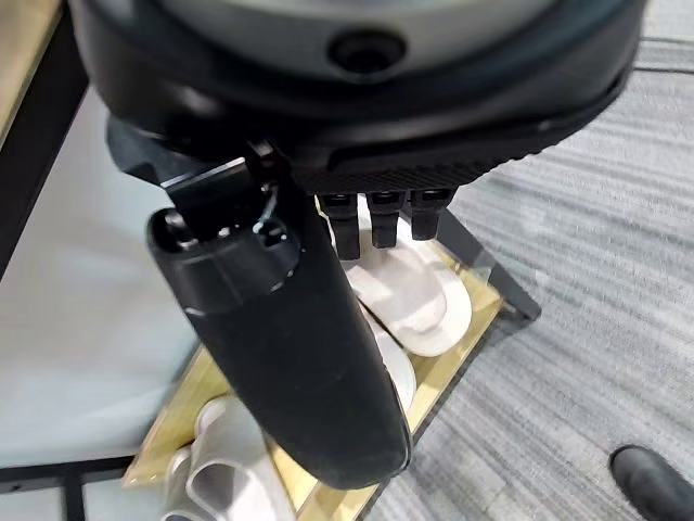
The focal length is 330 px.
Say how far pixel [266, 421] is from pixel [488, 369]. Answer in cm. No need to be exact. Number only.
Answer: 60
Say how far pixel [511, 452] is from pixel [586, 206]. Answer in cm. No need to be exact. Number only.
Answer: 44
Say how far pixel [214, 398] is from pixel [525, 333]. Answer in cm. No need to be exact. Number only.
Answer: 52
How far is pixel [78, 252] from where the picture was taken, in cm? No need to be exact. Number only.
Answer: 35
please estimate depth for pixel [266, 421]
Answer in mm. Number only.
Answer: 76
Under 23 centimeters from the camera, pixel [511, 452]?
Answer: Nope
